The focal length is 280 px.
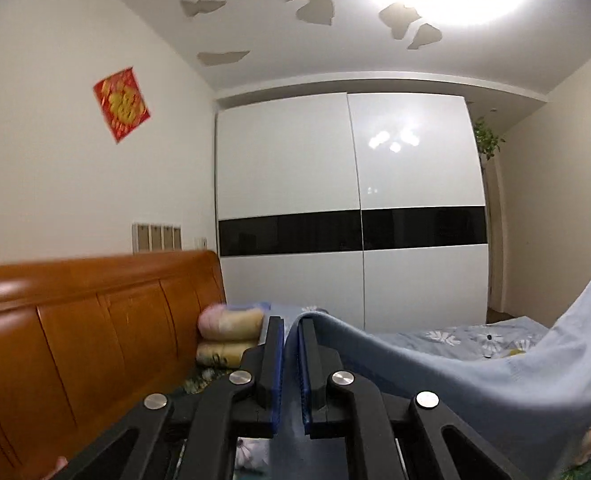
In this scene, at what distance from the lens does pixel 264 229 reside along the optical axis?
2059 millimetres

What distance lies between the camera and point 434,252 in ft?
6.054

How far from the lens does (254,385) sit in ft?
0.244

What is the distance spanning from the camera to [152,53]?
1.264m

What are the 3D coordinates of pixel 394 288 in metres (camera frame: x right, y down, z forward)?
(0.712, 0.343, 1.874)

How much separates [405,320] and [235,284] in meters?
1.306

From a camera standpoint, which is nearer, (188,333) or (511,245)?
(188,333)

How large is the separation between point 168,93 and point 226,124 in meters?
0.728

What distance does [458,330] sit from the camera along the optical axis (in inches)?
55.03

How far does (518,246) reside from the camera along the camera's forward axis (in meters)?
2.485

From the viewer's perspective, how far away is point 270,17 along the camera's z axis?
4.565 feet

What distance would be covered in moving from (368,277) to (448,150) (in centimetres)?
120.6

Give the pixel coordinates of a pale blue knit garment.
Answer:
(505, 379)

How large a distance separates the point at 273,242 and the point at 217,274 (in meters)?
0.519

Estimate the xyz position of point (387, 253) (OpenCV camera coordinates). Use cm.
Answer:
(66.1, 9.5, 190.1)

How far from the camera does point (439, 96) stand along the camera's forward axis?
6.259 ft

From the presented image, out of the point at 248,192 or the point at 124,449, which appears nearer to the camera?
the point at 124,449
